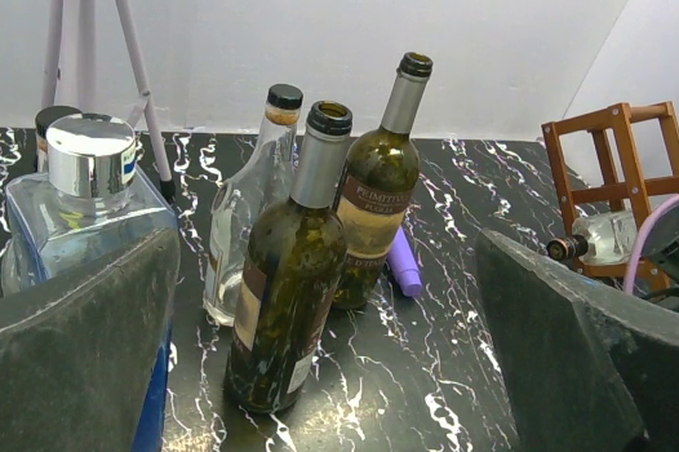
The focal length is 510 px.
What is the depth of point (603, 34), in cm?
99.2
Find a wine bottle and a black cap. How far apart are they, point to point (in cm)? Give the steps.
Wine bottle: at (294, 258), depth ≈ 35.4 cm
Black cap: at (332, 118), depth ≈ 31.2 cm
Gap in the image plane ≈ 9.7 cm
Depth gap = 35.4 − 31.2 = 4.2 cm
Straight-line distance = √(gap in the image plane² + depth gap²) = √(9.7² + 4.2²) = 10.6 cm
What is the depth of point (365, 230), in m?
0.502
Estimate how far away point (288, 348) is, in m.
0.394
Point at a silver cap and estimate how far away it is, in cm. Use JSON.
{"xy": [91, 146], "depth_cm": 20.3}
